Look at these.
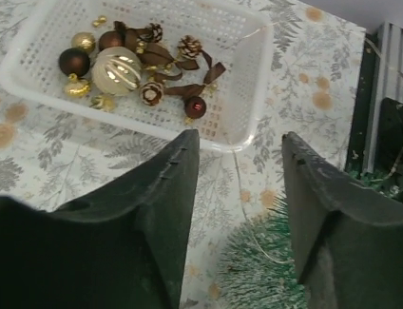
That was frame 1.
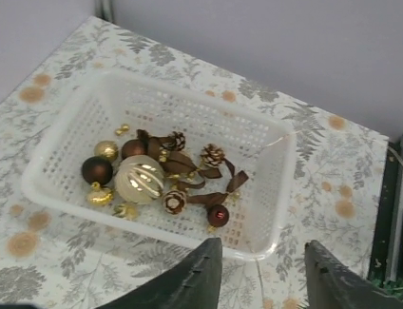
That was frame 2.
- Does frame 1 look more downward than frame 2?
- yes
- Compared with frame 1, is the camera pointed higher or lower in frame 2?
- higher
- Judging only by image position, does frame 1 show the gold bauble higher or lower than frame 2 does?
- higher
